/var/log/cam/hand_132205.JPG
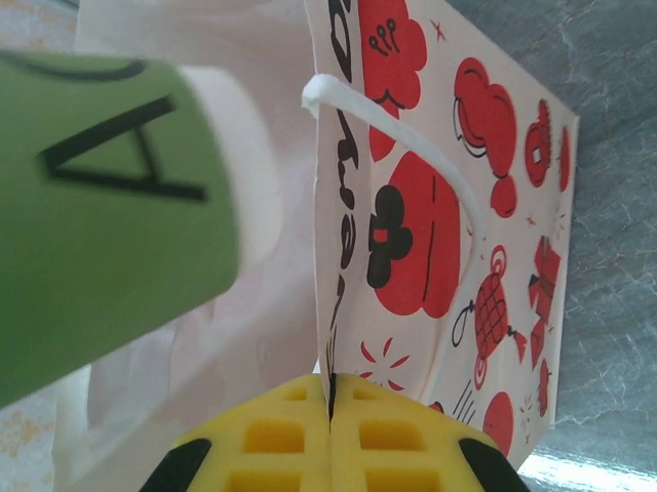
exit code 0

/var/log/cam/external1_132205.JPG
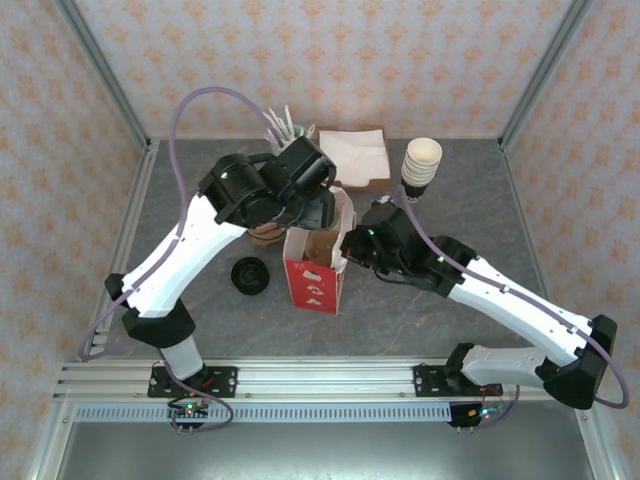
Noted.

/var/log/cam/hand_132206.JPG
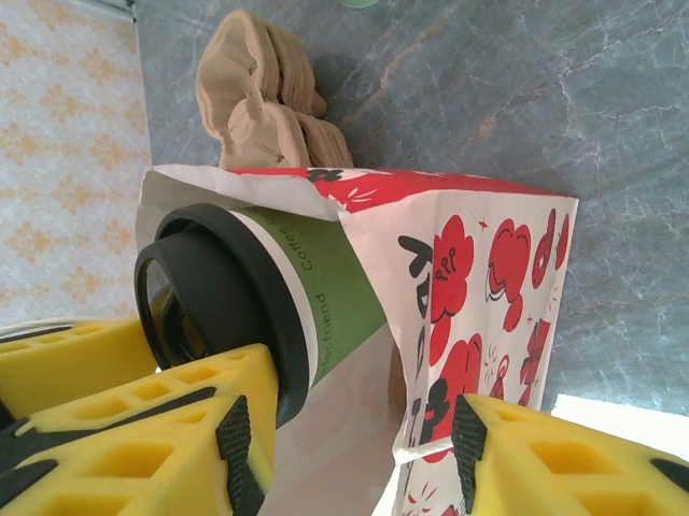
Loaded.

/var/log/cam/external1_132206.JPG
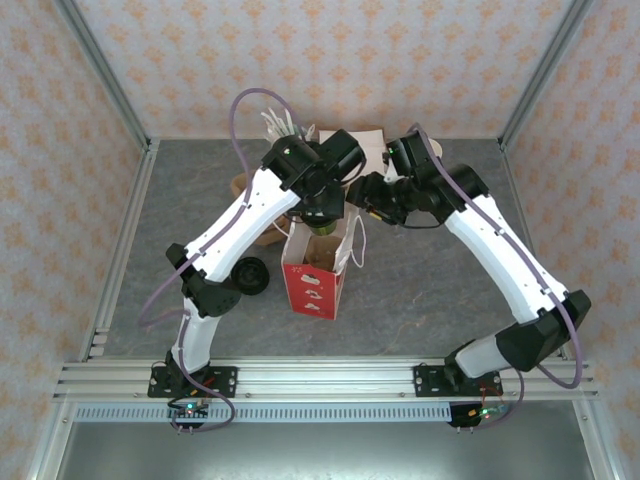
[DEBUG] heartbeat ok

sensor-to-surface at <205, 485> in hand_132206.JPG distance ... 69 millimeters.
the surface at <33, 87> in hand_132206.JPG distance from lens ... 624 millimeters.
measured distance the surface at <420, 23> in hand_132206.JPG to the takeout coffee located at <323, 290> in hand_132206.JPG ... 322 millimeters.
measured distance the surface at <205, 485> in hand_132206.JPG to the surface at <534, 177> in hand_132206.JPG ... 320 millimeters.
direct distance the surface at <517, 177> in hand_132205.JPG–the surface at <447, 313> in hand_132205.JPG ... 87 millimeters.
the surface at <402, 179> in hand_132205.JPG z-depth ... 118 millimeters.
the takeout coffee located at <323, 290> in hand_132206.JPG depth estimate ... 143 millimeters.
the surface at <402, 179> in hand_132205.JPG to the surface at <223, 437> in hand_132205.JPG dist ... 83 millimeters.
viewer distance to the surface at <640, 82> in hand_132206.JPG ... 277 millimeters.
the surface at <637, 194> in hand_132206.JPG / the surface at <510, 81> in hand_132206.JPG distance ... 126 millimeters.
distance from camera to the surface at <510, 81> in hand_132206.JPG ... 328 millimeters.
